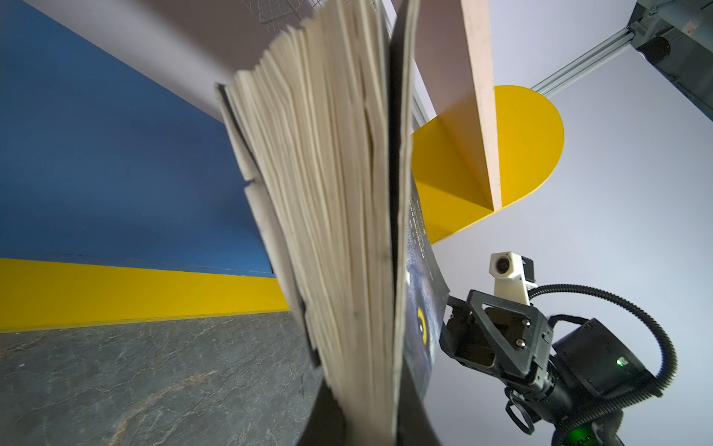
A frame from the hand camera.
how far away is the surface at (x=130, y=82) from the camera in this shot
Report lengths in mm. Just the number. 246
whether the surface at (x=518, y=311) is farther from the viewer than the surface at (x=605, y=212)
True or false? false
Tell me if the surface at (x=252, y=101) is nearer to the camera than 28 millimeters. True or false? false
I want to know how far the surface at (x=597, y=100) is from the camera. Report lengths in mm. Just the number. 697
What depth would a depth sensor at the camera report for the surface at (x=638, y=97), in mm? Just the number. 657
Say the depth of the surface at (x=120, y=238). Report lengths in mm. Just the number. 182
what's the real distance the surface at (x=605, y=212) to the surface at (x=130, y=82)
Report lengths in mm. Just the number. 944
